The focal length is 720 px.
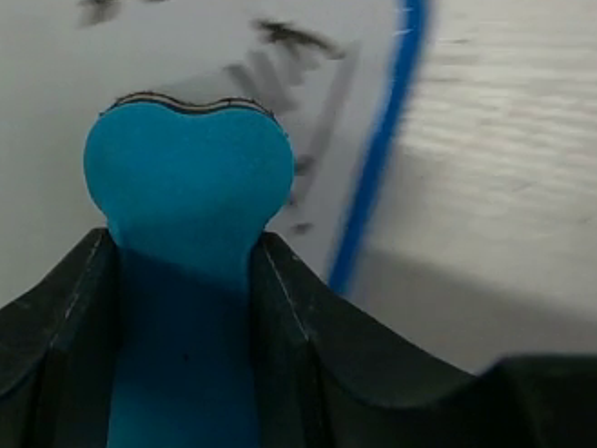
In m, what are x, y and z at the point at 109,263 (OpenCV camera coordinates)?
(-0.033, 0.007, 0.122)

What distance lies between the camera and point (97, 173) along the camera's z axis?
123 millimetres

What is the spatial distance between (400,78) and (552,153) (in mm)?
36

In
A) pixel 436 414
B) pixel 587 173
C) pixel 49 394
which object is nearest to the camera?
pixel 436 414

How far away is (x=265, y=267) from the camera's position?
0.393 feet

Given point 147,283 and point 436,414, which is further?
point 147,283

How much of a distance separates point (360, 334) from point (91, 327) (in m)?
0.037

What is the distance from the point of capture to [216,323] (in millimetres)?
135

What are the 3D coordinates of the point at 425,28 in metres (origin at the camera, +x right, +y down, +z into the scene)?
(0.028, -0.045, 0.164)

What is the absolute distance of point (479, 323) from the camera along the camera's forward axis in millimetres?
163

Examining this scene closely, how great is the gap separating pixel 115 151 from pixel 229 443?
61mm

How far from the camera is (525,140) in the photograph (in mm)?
157

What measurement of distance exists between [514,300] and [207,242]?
6.9 cm

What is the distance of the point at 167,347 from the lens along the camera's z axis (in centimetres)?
13.5

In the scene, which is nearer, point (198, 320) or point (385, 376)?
point (385, 376)

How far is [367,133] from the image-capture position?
171 mm

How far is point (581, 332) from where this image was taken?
15.5cm
